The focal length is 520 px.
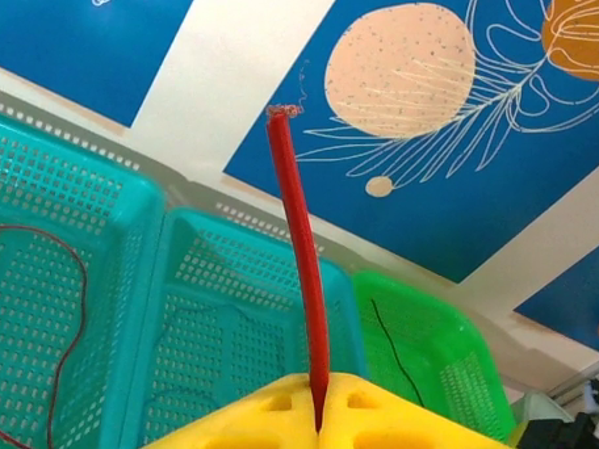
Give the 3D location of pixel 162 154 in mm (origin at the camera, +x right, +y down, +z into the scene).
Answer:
(-171, -88, 648)

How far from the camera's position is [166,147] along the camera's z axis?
0.64 metres

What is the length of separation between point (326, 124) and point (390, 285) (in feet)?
0.90

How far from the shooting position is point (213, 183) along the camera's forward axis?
680mm

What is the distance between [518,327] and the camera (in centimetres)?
89.1

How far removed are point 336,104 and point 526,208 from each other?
0.32m

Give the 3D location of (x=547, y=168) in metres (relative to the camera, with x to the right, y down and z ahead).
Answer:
(0.327, -0.074, 0.670)

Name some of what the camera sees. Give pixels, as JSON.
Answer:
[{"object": "red cable", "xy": [306, 278]}, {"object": "thin red strand", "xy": [83, 298]}]

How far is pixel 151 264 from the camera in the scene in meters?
0.53

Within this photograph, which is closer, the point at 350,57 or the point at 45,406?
the point at 45,406

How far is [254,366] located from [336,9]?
42.7cm

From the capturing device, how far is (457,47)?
56.1 centimetres

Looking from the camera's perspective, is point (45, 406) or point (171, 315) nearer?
point (45, 406)

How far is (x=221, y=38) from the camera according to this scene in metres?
0.55

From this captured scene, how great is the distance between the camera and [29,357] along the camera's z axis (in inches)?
20.04

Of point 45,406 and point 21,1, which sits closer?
point 45,406

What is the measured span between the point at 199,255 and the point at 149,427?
20.8 cm

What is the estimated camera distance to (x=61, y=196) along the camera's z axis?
1.979 ft
